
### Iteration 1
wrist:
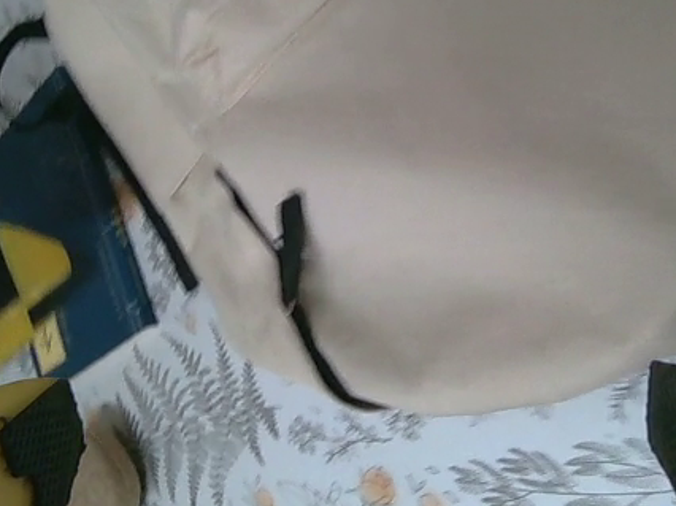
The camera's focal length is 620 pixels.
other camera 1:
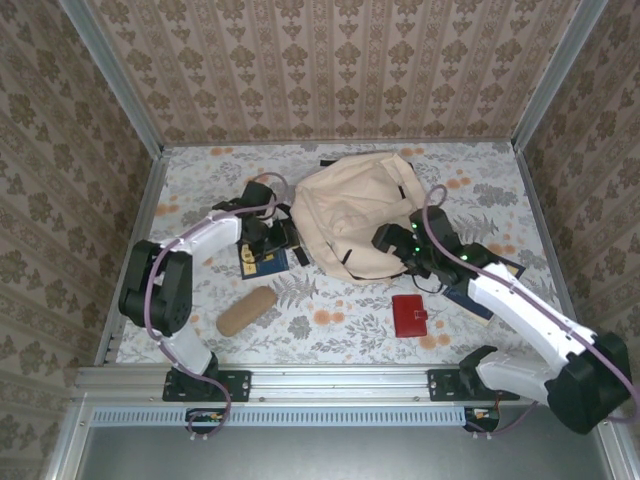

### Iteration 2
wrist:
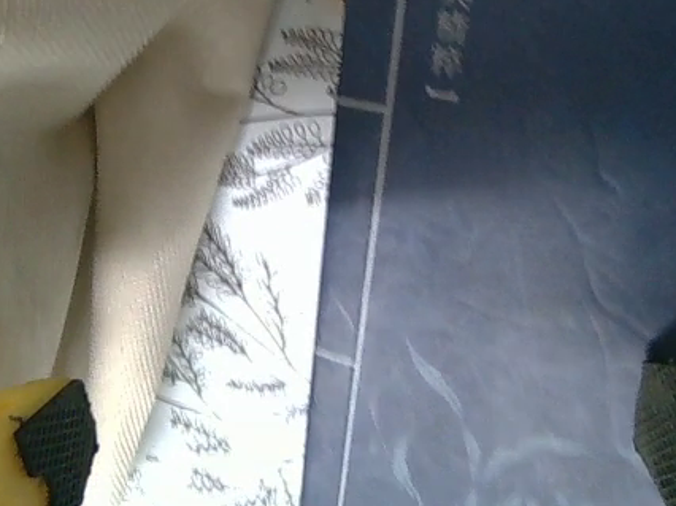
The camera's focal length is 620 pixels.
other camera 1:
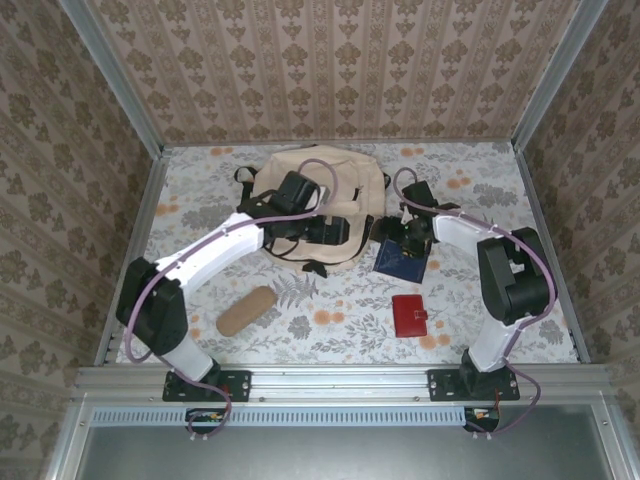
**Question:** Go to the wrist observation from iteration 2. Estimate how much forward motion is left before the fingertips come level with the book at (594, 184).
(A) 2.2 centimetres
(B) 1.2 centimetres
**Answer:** (B)

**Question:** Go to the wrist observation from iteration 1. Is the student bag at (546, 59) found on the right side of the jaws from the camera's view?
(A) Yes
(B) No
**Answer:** (A)

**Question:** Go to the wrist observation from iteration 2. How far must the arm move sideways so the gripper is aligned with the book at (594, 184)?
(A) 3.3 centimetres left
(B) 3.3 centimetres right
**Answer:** (B)

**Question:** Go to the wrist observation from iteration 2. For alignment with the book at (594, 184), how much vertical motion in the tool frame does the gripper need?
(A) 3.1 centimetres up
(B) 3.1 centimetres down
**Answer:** (A)

